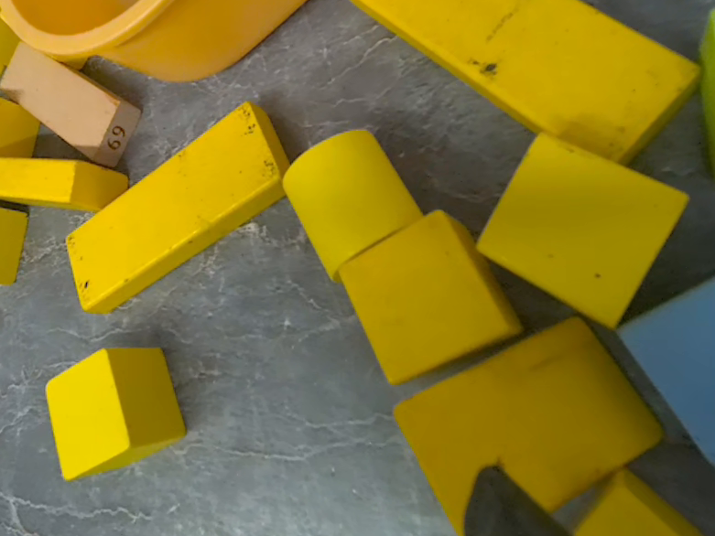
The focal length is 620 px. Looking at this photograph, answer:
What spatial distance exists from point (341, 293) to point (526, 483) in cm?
6.9

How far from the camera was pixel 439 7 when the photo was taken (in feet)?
0.585

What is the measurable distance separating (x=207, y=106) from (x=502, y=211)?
0.115 m

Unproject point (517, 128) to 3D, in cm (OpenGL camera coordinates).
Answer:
(4.2, 3.7, -18.5)

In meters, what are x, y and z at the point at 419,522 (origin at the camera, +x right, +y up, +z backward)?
(0.013, -0.061, -0.186)

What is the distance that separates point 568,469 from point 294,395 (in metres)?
0.076

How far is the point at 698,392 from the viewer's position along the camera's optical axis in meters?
0.156

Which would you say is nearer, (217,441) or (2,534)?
(217,441)

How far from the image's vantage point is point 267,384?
20.3cm

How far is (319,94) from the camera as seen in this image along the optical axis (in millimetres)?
205

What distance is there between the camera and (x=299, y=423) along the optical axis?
19.9 centimetres

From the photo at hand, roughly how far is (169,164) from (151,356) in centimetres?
6.2

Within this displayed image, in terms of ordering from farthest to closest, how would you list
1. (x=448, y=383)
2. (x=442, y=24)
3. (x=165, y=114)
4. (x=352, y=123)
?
(x=165, y=114), (x=352, y=123), (x=442, y=24), (x=448, y=383)

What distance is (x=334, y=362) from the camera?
0.197m

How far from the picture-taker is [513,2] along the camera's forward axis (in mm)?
172

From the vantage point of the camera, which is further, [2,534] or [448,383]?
[2,534]

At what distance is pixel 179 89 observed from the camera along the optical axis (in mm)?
224

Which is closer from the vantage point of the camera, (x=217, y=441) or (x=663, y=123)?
(x=663, y=123)

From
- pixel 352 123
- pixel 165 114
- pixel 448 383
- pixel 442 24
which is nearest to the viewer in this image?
pixel 448 383

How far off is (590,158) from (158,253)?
0.129 meters

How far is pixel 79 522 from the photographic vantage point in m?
0.223

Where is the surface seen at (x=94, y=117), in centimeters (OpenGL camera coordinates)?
(-10.1, 5.4, -21.9)

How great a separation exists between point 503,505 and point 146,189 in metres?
0.150
